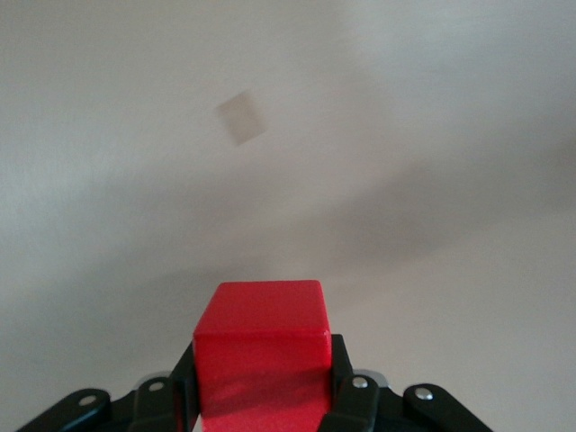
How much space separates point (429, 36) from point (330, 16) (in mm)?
68

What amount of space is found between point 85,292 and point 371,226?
222mm

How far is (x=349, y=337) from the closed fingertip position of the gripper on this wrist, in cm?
14.2

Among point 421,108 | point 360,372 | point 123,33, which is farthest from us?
point 421,108

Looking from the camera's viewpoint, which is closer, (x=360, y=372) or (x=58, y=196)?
(x=360, y=372)

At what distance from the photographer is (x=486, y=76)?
0.24m

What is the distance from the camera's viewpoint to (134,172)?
24.2 centimetres

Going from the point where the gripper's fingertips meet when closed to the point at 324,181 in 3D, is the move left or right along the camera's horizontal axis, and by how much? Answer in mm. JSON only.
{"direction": "right", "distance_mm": 35}

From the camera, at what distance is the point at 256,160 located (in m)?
0.25

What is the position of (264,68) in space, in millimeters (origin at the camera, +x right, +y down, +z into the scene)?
(-18, -100, 230)

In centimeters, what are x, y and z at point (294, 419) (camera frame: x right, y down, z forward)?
(0.1, 7.7, 13.3)

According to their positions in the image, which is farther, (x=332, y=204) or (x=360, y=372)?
(x=332, y=204)

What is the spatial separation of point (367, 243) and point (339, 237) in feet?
0.07

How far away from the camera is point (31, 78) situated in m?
0.22

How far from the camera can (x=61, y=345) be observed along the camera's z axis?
0.27 metres

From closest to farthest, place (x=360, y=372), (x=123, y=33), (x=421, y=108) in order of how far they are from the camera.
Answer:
(x=360, y=372) → (x=123, y=33) → (x=421, y=108)

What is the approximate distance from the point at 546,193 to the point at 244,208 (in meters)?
0.23

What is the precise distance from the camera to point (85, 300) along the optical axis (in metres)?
0.27

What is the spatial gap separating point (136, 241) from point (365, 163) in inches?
6.97

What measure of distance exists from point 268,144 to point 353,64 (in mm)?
78

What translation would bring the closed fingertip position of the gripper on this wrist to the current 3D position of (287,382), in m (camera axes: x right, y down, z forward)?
(0.009, -0.001, -0.034)

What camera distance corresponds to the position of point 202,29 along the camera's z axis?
0.22 m

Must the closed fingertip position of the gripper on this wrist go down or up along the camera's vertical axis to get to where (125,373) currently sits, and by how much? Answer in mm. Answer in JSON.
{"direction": "down", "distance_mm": 63}

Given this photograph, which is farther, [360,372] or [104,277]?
[104,277]

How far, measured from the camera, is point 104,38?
0.719 feet

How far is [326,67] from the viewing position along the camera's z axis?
9.15 inches

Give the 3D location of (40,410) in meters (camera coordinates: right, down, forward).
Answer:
(-0.208, 0.159, 0.288)
